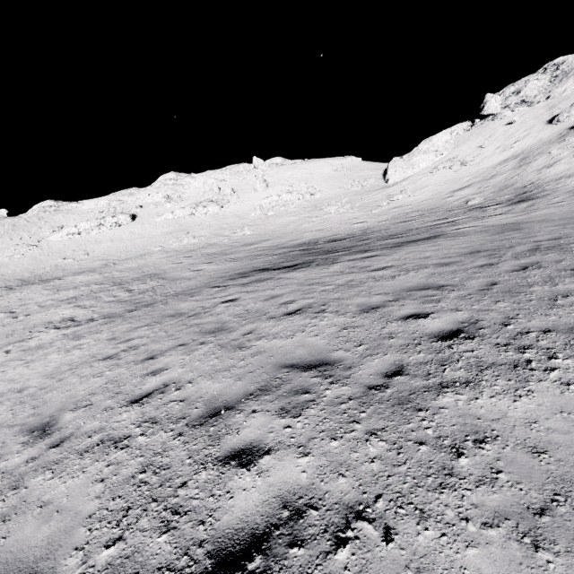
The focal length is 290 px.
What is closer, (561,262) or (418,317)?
(418,317)

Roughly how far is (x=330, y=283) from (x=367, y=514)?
7.98 m

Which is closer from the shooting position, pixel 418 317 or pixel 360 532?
pixel 360 532

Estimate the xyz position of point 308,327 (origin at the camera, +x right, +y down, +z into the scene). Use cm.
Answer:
(51, 95, 668)

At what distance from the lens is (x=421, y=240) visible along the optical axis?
49.8 feet

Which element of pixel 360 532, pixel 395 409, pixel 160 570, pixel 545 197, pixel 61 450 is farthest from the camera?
pixel 545 197

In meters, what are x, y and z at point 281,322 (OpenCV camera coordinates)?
(-0.15, 0.93, 7.52)

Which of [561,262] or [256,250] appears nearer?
[561,262]

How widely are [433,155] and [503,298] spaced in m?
48.1

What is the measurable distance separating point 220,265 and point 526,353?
67.7ft

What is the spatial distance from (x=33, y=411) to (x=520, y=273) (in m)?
12.2

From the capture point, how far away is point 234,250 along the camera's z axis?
3048cm

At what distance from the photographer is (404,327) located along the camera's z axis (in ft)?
17.9

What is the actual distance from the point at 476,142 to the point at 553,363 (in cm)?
4894

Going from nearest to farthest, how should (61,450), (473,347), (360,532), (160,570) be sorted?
(360,532) < (160,570) < (473,347) < (61,450)

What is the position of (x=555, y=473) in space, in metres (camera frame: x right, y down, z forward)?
(2.18, 1.52, 2.33)

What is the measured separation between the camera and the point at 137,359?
793cm

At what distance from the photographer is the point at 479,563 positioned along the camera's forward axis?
1.91m

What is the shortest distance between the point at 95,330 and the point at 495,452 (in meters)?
14.3

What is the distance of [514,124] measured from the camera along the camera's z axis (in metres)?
38.2

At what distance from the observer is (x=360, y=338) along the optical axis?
552cm

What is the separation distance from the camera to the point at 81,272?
109 feet

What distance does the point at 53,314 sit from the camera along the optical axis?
1781cm
